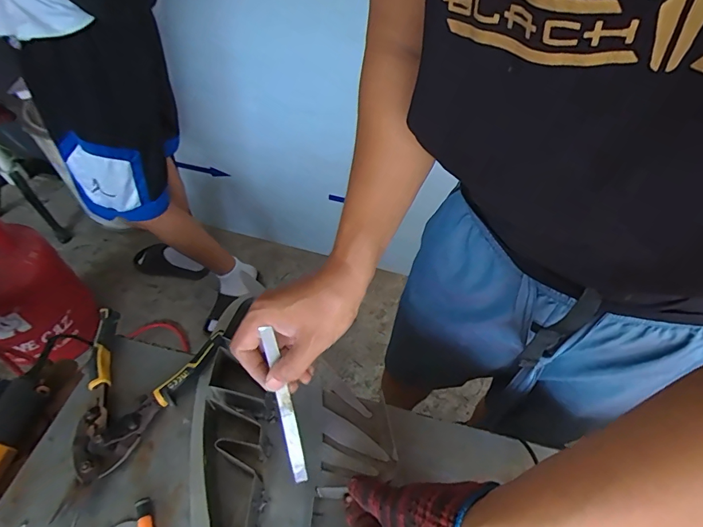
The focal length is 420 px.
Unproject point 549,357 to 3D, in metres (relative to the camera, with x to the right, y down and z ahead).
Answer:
(0.222, 0.106, 0.475)

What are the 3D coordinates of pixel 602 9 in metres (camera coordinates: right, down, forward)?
(0.112, -0.113, 0.189)

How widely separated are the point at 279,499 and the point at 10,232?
1.056 meters

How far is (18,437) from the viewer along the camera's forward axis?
0.590 meters

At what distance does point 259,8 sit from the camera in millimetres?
1378

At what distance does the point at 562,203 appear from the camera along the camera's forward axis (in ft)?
0.951

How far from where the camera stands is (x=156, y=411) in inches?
18.91

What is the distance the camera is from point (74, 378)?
26.12 inches

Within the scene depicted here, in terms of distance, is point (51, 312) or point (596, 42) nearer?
point (596, 42)

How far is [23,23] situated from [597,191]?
914mm

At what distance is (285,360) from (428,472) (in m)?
0.223

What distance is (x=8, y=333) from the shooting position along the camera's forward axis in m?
1.094

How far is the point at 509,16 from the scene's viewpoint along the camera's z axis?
222 mm

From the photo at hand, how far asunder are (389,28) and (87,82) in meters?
0.781

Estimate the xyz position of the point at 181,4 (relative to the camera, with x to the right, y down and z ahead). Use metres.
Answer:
(-0.428, -0.653, 1.069)

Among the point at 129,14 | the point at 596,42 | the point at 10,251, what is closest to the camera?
the point at 596,42

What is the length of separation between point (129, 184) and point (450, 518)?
989 mm

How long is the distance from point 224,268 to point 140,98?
749mm

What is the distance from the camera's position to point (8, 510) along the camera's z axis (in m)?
0.436

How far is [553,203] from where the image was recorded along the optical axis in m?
0.296

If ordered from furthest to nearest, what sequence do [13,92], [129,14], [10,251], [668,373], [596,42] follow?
[13,92] → [10,251] → [129,14] → [668,373] → [596,42]

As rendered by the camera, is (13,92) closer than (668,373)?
No

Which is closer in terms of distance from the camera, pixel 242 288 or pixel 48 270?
pixel 48 270
